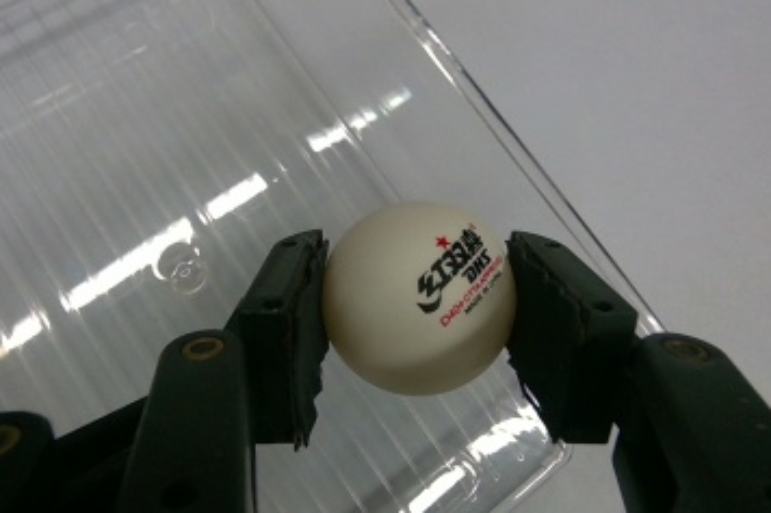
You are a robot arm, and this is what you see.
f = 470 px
Prompt: need width of the white ball
Response: Just about 3.6 centimetres.

